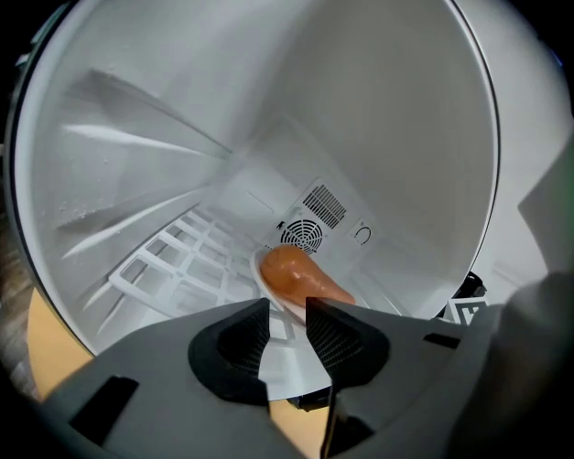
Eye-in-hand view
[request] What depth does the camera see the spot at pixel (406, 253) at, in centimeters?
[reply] 23.7cm, roughly.
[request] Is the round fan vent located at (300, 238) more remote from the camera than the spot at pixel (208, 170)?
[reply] Yep.
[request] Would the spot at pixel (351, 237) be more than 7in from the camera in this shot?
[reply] Yep.
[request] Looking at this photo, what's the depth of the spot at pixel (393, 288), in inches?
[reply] Approximately 8.9in.
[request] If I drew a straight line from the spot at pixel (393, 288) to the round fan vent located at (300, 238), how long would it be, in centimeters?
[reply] The distance is about 21.7cm.
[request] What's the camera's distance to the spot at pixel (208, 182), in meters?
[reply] Maybe 0.160m.
